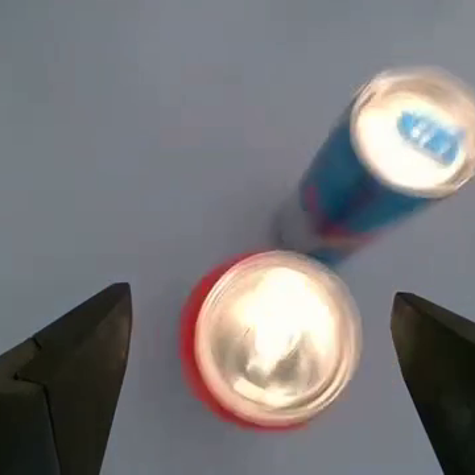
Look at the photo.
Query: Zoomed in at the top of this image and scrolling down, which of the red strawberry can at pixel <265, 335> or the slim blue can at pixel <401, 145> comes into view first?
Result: the slim blue can
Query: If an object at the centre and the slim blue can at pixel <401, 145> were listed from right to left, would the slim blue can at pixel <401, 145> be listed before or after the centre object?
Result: before
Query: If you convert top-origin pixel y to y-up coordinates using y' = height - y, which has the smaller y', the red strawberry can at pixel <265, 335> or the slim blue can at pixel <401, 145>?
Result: the red strawberry can
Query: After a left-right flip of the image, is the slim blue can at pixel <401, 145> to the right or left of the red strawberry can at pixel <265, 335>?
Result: left
